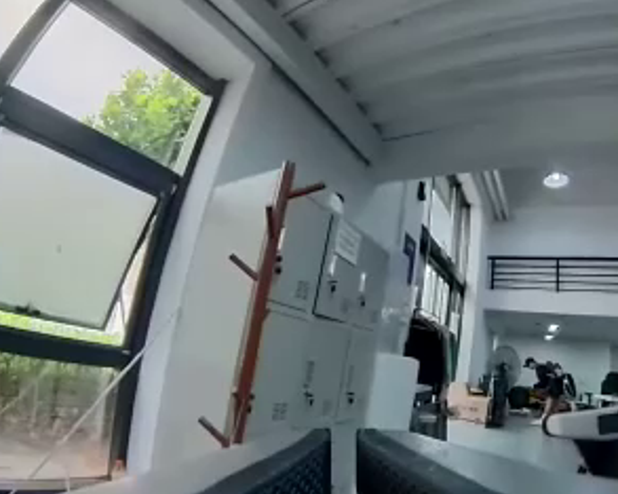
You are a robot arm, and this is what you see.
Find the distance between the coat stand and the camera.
0.75 m
